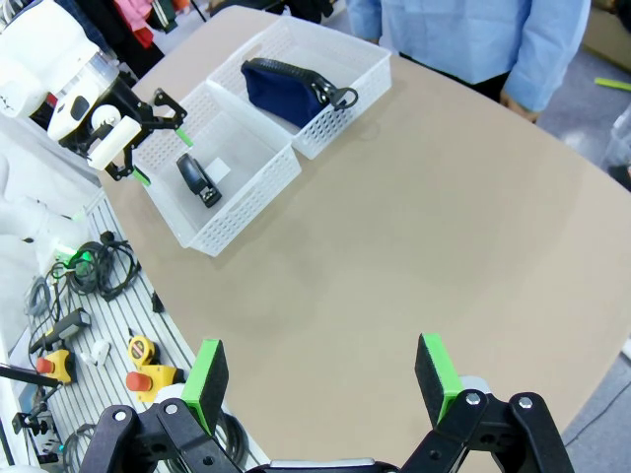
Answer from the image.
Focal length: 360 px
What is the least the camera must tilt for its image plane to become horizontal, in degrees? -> 30°
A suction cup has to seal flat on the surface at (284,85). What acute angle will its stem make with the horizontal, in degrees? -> 9°
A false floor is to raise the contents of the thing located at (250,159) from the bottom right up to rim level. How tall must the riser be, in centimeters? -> 7.2 cm
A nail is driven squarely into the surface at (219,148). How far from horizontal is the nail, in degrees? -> 89°
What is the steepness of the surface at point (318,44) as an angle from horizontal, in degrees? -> 79°
